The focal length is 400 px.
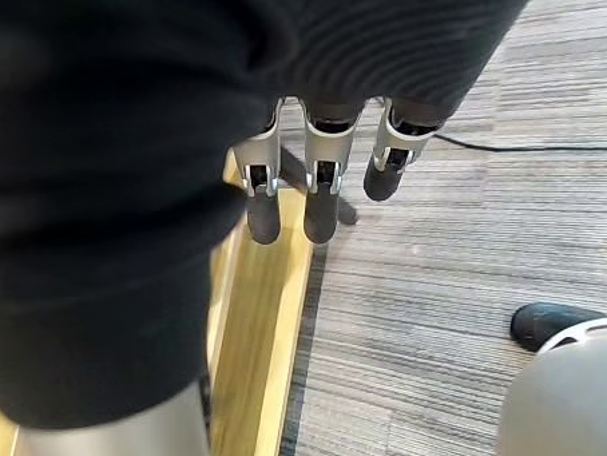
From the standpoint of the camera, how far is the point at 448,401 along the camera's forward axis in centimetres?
53.4

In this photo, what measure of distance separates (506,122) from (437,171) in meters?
0.110

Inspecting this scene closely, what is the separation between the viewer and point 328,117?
0.111 m

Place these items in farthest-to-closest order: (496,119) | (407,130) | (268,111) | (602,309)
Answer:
(496,119) > (602,309) > (407,130) > (268,111)

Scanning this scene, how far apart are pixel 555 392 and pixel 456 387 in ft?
1.515

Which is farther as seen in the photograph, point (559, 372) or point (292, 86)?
point (559, 372)

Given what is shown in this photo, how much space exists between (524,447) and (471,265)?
0.469 meters

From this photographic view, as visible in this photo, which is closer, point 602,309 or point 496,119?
point 602,309

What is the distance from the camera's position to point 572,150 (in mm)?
531

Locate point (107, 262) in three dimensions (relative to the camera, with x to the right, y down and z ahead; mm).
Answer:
(-23, 4, 47)

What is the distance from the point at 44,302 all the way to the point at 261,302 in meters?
0.542

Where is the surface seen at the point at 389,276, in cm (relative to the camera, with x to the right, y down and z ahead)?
(12.9, 7.3, 60.5)

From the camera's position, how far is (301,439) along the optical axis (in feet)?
1.997

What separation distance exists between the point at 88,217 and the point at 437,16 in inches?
2.22

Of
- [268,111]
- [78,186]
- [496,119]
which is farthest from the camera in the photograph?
[496,119]

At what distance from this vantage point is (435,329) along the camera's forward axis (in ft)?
1.838

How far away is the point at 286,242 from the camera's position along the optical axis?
1.908 feet

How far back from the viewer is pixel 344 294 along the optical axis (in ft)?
2.065

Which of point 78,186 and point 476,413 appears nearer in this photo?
point 78,186

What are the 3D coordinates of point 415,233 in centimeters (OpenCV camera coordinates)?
(16.5, 0.8, 60.1)

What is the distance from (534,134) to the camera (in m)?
0.558

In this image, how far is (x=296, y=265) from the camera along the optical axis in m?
0.572

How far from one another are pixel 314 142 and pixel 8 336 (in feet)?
0.325
